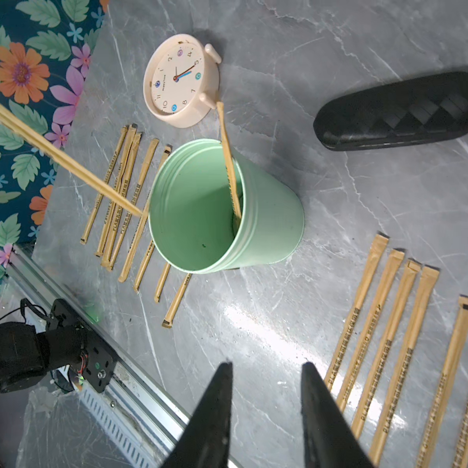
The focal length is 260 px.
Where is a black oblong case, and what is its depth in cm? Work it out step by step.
Position in the image: (426, 109)
Edges: (393, 83), (405, 145)
Size in the image = sqrt((405 - 393)^2 + (145 - 83)^2) = 63 px
Real size: about 6.2 cm
Depth = focal length * real size / size in the image = 260 * 6.2 / 63 = 25.6 cm
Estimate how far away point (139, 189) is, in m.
0.47
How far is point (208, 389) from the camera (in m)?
0.08
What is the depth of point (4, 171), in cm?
57.1
